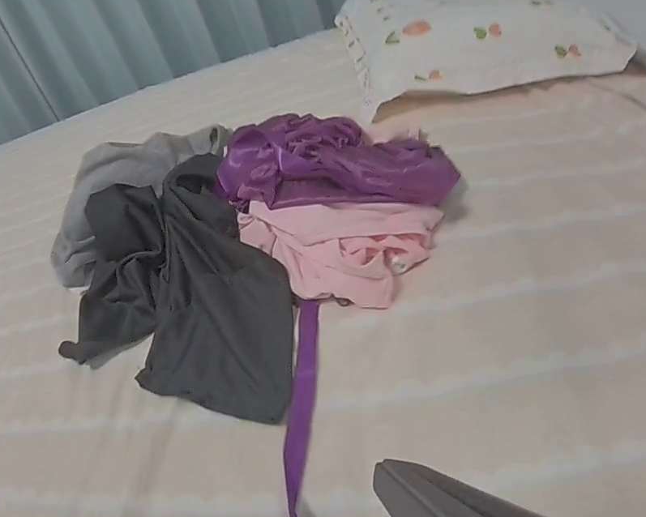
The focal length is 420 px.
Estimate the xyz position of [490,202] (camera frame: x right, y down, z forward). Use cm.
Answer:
(18.1, -5.9, 46.2)

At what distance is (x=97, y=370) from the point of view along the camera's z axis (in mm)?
379

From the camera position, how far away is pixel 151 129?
89.2cm

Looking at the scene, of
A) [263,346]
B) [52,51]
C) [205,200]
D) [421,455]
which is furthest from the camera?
[52,51]

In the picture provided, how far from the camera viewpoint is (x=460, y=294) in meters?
0.382

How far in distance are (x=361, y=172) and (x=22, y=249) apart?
1.936 feet

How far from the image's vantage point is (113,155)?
0.510 metres

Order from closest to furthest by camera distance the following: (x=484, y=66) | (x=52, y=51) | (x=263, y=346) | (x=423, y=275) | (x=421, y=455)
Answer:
(x=421, y=455), (x=263, y=346), (x=423, y=275), (x=484, y=66), (x=52, y=51)

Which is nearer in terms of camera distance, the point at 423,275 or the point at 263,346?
the point at 263,346

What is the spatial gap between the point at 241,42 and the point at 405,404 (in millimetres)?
1472

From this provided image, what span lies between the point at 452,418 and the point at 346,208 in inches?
8.09

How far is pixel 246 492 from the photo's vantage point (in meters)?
0.277

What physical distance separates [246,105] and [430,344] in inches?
25.95

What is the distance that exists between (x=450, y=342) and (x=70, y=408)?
355mm

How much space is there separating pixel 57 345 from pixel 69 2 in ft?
4.894

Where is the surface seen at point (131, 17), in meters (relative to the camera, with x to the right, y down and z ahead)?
(-0.648, -0.914, 1.319)

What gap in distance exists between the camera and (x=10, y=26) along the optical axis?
4.068ft

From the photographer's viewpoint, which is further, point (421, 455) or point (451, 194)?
point (451, 194)

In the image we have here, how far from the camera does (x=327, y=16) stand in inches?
56.24

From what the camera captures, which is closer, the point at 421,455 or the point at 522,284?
the point at 421,455

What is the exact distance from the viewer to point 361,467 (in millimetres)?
282

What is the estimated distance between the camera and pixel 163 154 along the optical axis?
52.6 centimetres

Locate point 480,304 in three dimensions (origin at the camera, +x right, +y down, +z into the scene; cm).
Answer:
(13.6, 3.8, 37.1)
